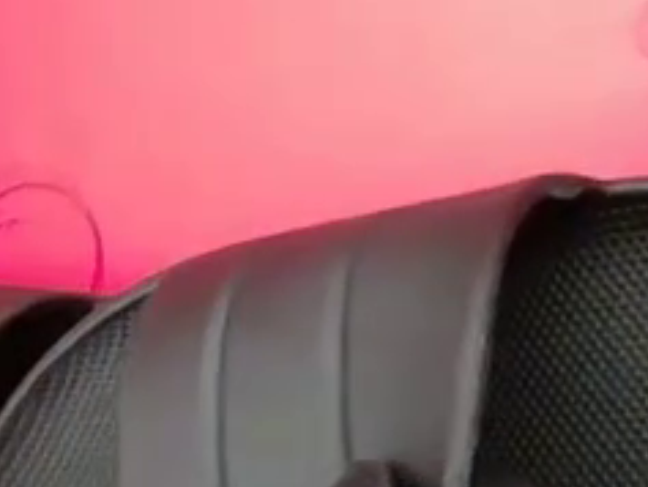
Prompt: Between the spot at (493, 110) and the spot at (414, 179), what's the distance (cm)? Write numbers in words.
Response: Two centimetres

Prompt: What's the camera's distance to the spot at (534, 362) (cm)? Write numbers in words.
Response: Twelve centimetres

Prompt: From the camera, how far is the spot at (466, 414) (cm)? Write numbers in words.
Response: Eleven centimetres

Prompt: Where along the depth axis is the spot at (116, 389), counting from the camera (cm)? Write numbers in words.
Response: Fifteen centimetres

